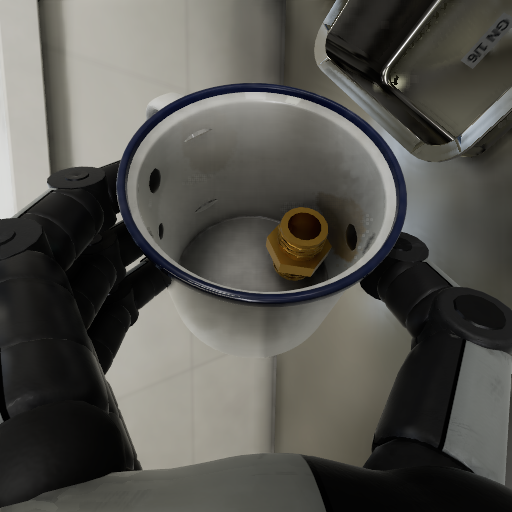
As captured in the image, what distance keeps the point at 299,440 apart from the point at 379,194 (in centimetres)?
45.6

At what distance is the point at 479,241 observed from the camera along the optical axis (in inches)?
11.42

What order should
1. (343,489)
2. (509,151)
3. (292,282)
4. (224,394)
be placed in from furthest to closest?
(224,394)
(509,151)
(292,282)
(343,489)

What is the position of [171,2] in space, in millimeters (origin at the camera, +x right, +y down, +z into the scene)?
(-80, -239, 302)

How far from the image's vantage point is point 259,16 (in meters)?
0.383

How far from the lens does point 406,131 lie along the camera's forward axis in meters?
0.231

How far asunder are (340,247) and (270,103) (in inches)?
2.69

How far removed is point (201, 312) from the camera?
106mm

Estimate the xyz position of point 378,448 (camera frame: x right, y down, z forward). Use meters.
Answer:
(0.025, 0.039, 0.065)

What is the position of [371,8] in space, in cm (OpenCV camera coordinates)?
(9.6, -20.6, 26.7)

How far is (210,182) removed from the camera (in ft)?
0.497

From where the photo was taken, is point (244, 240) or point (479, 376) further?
point (244, 240)

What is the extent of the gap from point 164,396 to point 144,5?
379 millimetres

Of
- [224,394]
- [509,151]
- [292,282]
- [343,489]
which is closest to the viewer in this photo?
[343,489]

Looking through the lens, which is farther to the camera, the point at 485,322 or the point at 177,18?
the point at 177,18

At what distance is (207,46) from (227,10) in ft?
0.175

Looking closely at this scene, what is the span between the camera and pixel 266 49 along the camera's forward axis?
15.64 inches

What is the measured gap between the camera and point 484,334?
0.080m

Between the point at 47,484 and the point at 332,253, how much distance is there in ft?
0.459

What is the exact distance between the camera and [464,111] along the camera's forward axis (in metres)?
0.286

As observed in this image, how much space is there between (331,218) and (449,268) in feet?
0.726

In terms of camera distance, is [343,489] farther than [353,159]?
No

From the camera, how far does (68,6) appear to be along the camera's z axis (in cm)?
24.3
